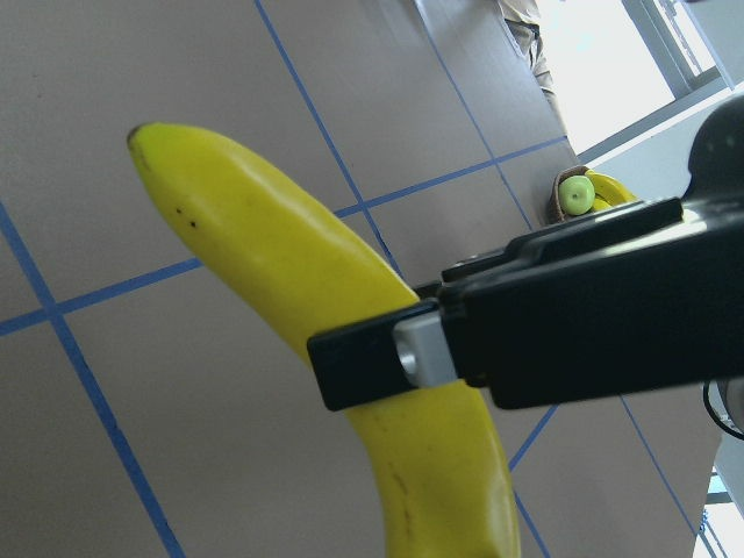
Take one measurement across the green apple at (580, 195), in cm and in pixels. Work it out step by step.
Actual size ≈ 6.9 cm
Edges: (558, 195), (594, 195)
Apparent size = 594 - 558 = 36 px
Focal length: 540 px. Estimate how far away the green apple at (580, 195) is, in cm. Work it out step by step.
Distance = focal length · actual size / apparent size = 540 · 6.9 / 36 = 103.5 cm
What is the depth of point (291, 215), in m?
0.16
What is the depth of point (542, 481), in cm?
75.5
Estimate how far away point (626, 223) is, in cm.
13.7
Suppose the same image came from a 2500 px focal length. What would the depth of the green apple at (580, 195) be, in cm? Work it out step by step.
Distance = focal length · actual size / apparent size = 2500 · 6.9 / 36 = 479.2 cm
